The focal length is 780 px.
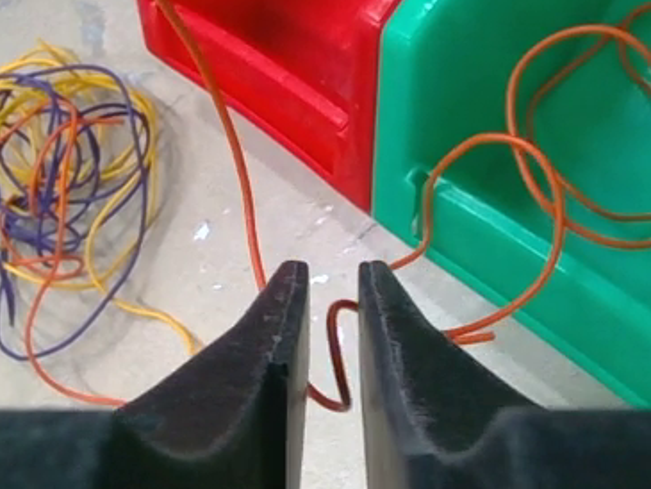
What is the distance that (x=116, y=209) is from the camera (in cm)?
30.9

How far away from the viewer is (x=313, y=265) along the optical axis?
270mm

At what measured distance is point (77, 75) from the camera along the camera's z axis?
31.9cm

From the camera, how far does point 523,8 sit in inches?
7.79

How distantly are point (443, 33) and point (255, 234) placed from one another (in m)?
0.125

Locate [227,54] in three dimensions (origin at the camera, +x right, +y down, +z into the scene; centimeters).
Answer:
(-3.2, -6.2, 25.1)

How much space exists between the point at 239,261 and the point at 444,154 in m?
0.103

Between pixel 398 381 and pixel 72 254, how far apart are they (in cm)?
26.2

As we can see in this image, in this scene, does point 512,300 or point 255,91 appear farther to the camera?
point 255,91

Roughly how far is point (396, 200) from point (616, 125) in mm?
71

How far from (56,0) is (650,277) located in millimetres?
299

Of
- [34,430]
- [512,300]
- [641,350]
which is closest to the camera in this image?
[34,430]

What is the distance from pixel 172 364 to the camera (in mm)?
289

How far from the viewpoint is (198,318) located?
288 mm

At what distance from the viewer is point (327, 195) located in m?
0.273

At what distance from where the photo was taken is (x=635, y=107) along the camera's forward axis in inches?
8.78

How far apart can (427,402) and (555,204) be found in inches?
5.08

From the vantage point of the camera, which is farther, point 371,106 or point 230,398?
point 371,106

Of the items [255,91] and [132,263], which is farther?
[132,263]

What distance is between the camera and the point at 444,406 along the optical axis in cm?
8.0

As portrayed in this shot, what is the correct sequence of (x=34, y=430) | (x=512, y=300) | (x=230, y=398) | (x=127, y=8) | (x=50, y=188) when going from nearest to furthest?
(x=34, y=430) → (x=230, y=398) → (x=512, y=300) → (x=50, y=188) → (x=127, y=8)

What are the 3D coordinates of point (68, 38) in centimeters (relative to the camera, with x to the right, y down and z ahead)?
(-12.1, -9.7, 36.0)

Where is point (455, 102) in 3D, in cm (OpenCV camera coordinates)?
(3.4, -3.7, 20.1)
